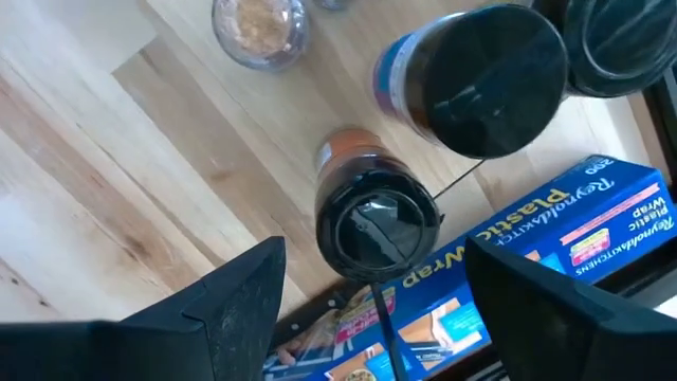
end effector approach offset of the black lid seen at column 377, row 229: 0.012m
